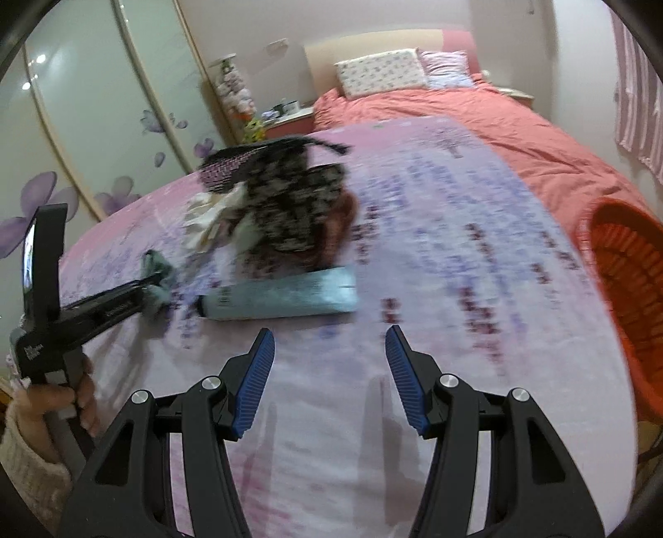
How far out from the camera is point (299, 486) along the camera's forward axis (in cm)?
9.8

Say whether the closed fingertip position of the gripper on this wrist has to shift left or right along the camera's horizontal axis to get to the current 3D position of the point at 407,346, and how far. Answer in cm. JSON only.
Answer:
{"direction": "right", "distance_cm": 3.0}

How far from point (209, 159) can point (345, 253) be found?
12.3 cm

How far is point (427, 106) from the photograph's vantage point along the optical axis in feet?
4.03

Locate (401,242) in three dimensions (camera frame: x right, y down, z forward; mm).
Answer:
(54, -21, 195)

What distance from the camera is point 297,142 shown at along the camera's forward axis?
0.14 m

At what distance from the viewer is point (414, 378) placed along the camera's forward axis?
3.11 inches

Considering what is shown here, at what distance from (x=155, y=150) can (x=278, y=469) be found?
166.3cm

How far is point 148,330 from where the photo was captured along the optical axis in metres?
0.20

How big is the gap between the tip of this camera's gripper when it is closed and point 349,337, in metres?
0.03

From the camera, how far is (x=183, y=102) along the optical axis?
4.376 ft

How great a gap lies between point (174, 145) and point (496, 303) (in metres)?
1.81

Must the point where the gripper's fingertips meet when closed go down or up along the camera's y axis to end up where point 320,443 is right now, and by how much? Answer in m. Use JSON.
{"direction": "down", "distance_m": 0.056}

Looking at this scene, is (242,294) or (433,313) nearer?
(433,313)

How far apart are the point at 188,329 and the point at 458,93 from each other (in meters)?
2.02

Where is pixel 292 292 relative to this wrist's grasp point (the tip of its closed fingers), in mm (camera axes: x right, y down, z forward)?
(-26, -21, 35)

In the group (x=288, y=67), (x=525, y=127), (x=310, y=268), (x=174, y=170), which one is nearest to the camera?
(x=310, y=268)

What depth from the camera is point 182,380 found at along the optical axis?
15.5cm

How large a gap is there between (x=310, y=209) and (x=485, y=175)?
0.20 meters

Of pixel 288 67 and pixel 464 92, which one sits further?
pixel 288 67

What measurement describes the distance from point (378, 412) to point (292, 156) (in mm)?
156

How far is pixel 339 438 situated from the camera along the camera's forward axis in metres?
0.11

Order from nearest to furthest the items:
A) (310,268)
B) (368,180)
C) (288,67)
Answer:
(310,268) < (368,180) < (288,67)

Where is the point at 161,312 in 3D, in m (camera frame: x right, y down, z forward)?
(-0.165, 0.042, 0.208)

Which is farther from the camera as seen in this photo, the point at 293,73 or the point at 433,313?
the point at 293,73

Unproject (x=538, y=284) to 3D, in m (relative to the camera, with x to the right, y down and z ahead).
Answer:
(0.146, 0.011, 0.136)

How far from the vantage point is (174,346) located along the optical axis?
0.582 ft
